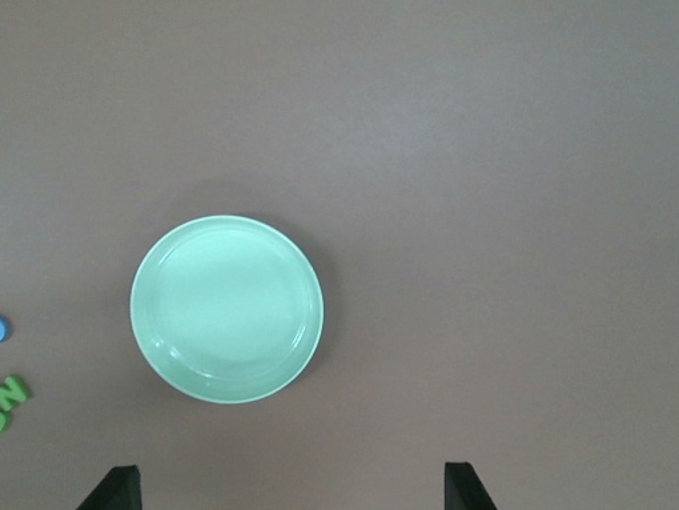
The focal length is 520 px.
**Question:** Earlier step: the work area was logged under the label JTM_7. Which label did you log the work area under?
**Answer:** I logged the work area under the label JTM_7.

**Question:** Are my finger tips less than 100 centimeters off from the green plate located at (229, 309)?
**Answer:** Yes.

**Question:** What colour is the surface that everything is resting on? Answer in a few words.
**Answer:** Greyish brown

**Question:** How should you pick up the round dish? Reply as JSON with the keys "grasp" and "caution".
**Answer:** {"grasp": "pinch the rim from one side", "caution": "grip gently and keep it level, as the glossy surface may be slippery"}

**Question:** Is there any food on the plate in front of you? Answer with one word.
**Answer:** No

